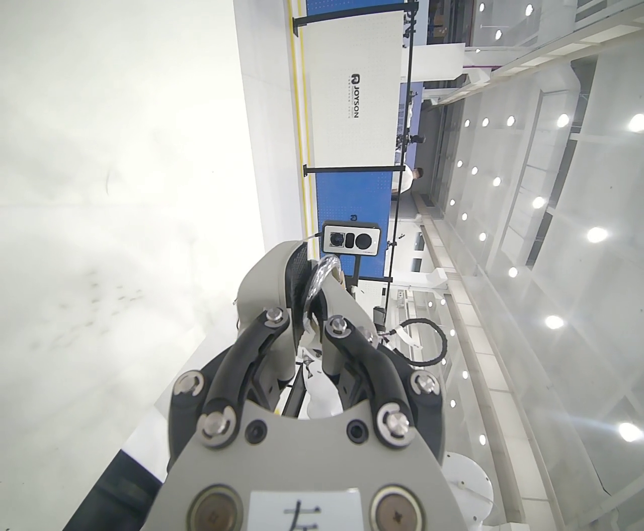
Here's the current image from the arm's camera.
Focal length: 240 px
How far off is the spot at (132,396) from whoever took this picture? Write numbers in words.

Thirty-one centimetres

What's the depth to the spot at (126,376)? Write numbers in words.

Thirty centimetres

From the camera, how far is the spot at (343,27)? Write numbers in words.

Two hundred twenty-one centimetres

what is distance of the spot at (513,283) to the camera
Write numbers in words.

Eight hundred twenty centimetres

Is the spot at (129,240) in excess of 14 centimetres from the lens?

Yes

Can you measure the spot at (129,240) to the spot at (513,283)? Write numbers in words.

One thousand seventy-nine centimetres

